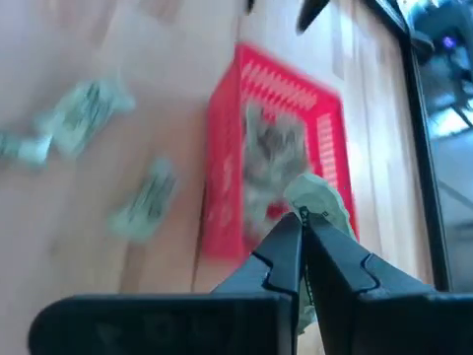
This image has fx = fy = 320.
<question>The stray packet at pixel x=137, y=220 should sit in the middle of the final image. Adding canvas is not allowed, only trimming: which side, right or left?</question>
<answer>Right</answer>
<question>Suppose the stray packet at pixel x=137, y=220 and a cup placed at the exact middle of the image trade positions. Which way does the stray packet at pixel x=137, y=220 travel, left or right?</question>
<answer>Right</answer>
